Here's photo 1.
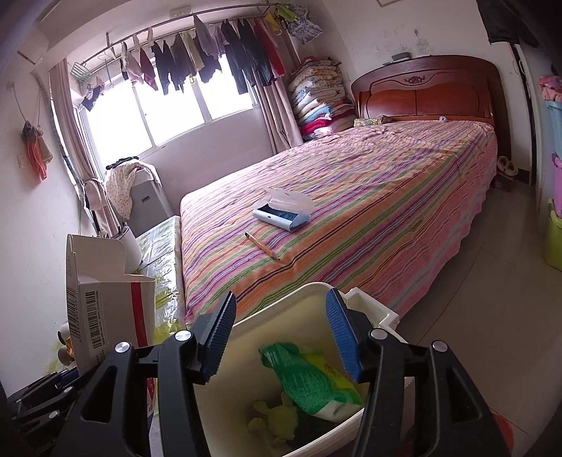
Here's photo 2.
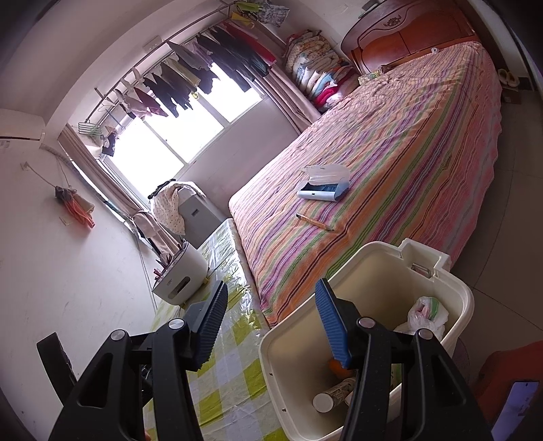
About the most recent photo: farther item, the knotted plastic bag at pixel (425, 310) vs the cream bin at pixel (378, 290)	the cream bin
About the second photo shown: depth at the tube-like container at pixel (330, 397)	0.19 m
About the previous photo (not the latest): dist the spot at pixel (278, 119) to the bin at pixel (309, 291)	2.81 m
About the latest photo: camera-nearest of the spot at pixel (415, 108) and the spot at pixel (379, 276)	the spot at pixel (379, 276)
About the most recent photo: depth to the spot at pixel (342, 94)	1.91 m
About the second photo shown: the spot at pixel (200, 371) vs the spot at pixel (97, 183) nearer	the spot at pixel (200, 371)
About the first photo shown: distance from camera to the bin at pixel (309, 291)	0.27 m
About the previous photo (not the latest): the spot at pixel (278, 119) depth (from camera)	2.55 m
